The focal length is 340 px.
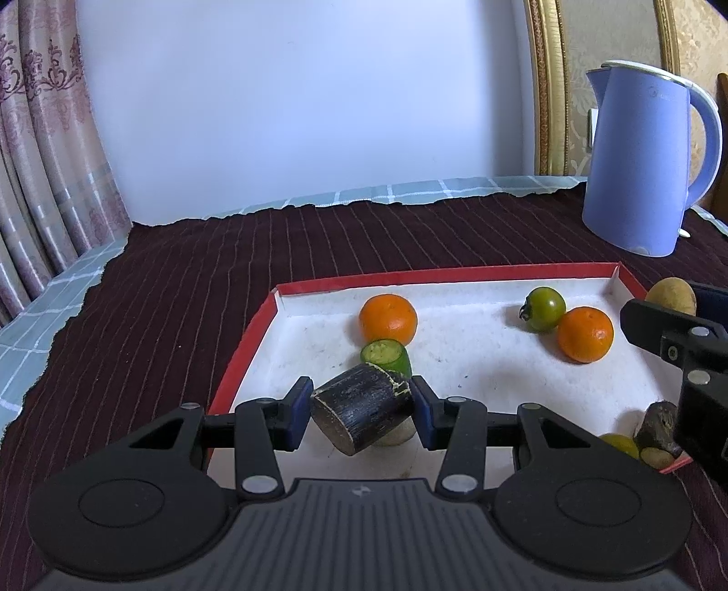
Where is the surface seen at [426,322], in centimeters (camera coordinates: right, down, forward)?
(5.3, 1.6, 27.3)

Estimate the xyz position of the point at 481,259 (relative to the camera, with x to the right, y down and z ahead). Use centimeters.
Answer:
(12.6, -4.5, 34.2)

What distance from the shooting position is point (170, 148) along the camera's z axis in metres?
0.790

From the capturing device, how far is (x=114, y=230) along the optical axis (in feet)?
3.090

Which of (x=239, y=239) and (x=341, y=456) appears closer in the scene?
(x=341, y=456)

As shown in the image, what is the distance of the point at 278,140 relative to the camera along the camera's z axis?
0.767m

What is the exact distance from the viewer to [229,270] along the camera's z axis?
394mm

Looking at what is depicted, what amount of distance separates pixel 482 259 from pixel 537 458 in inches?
11.88

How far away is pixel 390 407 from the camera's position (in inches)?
5.18

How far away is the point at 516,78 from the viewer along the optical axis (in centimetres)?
59.3

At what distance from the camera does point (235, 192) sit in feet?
2.839

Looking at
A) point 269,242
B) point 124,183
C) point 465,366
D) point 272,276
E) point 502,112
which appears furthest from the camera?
point 124,183

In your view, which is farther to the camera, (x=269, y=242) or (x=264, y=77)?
(x=264, y=77)

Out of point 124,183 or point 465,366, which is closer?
point 465,366

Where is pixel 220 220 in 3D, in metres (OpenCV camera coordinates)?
(-0.249, -0.146, 0.553)

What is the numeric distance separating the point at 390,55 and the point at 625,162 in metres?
0.565

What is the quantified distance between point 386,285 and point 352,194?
1.099 ft

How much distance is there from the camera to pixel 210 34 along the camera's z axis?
59.1 centimetres

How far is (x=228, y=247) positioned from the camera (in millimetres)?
450

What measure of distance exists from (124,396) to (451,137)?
79.0 centimetres

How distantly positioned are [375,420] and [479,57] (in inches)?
31.09

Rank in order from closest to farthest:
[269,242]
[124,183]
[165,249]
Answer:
[269,242]
[165,249]
[124,183]

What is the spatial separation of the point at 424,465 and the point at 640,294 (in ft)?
0.744
